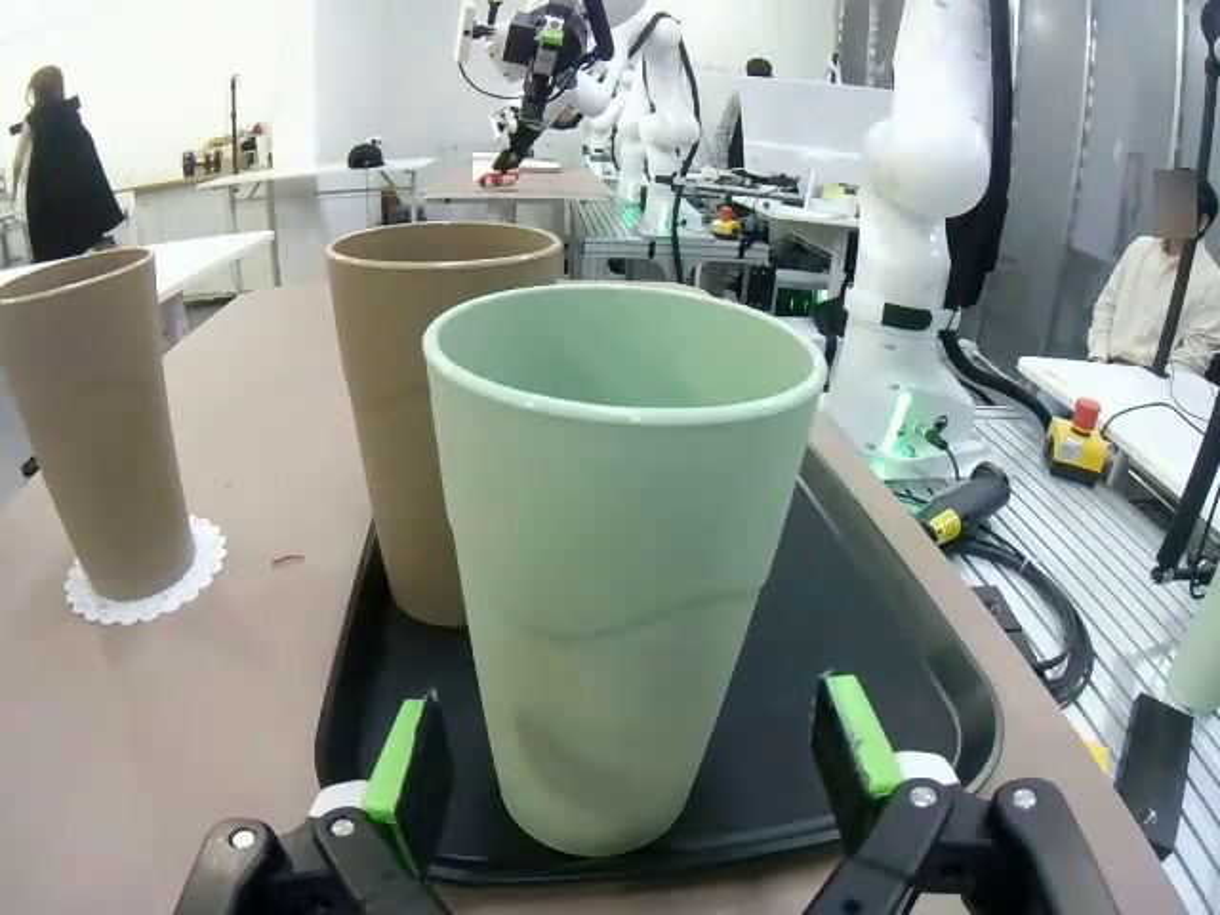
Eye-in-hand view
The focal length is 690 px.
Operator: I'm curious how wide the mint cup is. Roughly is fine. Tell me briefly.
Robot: About 7 centimetres, judging by the image.
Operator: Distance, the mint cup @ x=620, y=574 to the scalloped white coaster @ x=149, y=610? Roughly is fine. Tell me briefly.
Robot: It's about 27 centimetres.
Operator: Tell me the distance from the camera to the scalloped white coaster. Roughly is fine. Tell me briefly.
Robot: Around 27 centimetres.
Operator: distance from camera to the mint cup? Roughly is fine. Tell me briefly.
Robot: 13 centimetres from the camera.
